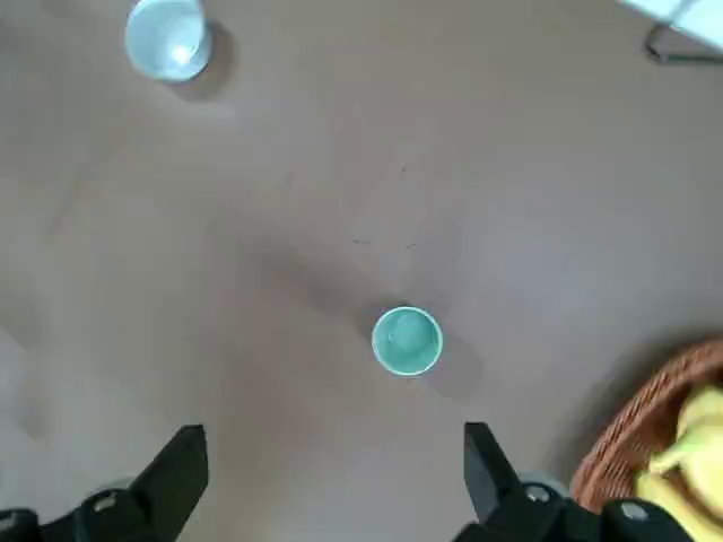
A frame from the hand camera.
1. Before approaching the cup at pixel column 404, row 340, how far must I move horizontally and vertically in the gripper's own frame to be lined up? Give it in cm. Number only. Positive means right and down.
6.1, 7.9
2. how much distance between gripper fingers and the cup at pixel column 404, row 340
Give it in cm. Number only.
41.1
